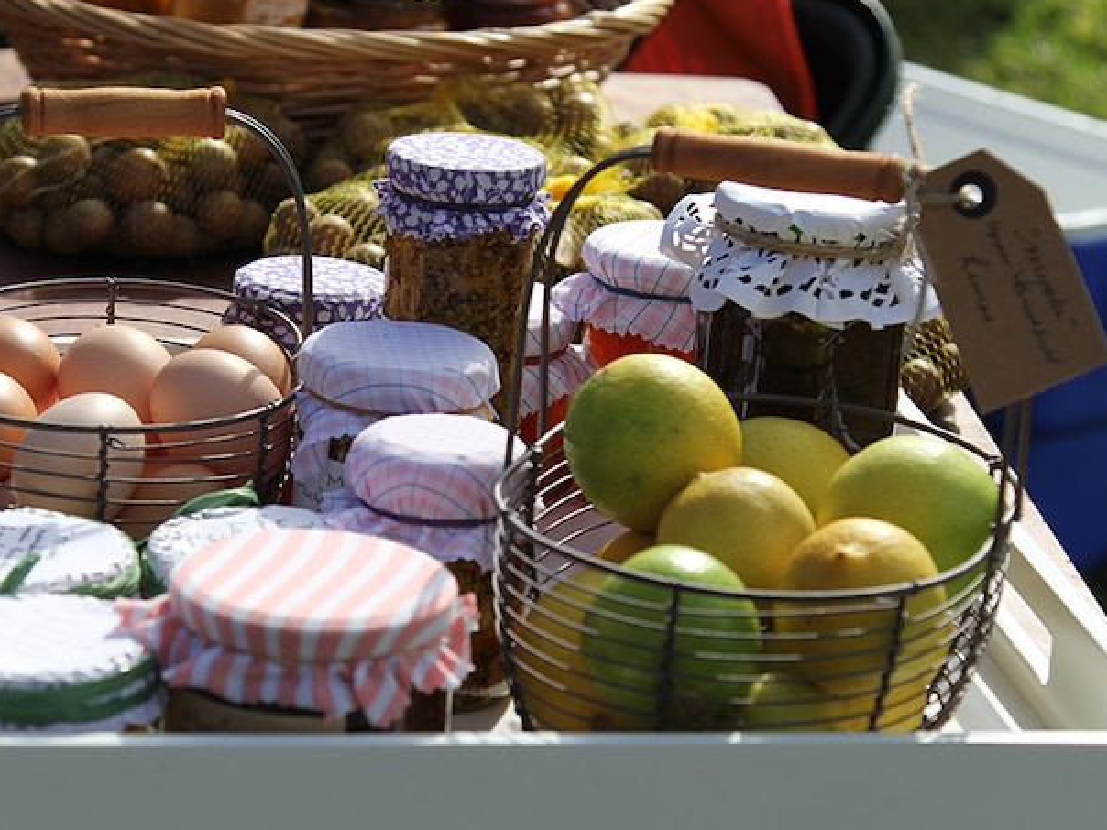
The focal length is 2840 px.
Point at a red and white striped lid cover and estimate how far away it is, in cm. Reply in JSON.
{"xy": [310, 622], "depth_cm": 99.5}
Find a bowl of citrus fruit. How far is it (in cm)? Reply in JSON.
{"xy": [745, 563], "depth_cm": 106.3}
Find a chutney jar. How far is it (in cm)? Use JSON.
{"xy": [435, 512], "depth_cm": 110.3}
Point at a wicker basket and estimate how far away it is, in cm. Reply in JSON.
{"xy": [290, 50], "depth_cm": 162.5}
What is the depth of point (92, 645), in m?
1.021
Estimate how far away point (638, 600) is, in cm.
103.1
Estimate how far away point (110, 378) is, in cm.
121.8
